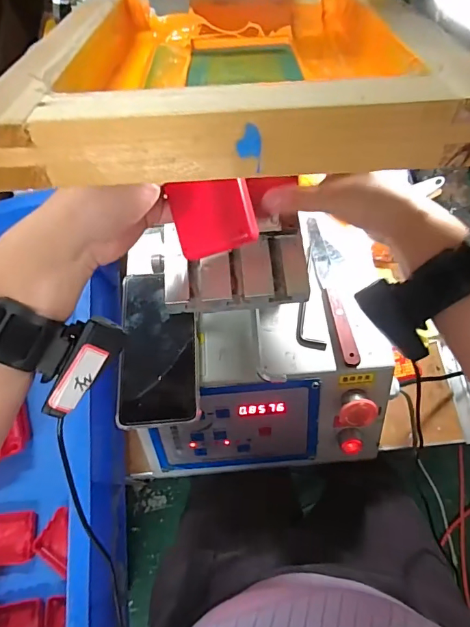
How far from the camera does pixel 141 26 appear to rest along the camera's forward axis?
32.3 centimetres

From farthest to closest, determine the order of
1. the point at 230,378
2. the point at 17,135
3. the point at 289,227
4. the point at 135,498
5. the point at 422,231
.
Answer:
the point at 135,498, the point at 230,378, the point at 289,227, the point at 422,231, the point at 17,135

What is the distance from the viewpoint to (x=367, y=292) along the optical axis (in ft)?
1.121

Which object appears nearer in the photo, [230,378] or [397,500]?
[230,378]

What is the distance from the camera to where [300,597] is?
1.071ft

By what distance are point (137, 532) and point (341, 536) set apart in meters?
0.799

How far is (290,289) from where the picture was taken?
35.2 centimetres

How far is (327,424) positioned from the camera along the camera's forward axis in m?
0.469

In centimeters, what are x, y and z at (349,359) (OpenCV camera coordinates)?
(11.5, 4.7, 41.2)

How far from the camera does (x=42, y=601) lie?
1.605 ft

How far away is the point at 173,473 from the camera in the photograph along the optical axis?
20.06 inches

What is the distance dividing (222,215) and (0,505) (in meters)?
0.503

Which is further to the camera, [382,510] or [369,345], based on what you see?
[382,510]

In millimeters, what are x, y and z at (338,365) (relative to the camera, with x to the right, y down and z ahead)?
(106, 53, 425)

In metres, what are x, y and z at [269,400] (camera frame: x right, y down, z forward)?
(0.038, 0.094, 0.447)

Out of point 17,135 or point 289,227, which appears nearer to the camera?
point 17,135

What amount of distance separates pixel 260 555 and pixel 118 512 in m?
0.180

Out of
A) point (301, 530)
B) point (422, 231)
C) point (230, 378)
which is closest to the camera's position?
point (422, 231)

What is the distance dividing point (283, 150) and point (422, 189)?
0.567 metres

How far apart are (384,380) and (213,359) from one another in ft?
0.592

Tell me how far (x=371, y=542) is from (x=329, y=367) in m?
0.251

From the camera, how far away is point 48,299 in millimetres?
263

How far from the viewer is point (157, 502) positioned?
117.0 centimetres
